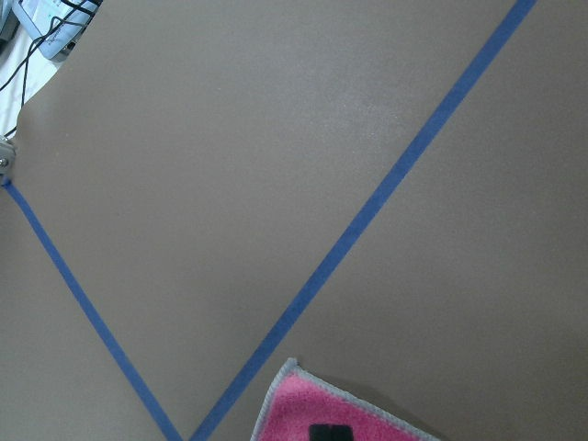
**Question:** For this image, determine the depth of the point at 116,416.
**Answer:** approx. 316 mm

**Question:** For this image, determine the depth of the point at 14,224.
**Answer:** approx. 444 mm

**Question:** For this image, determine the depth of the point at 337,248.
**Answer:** approx. 266 mm

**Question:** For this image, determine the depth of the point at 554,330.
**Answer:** approx. 204 mm

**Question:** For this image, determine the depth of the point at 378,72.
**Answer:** approx. 285 mm

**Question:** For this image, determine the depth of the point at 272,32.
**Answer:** approx. 339 mm

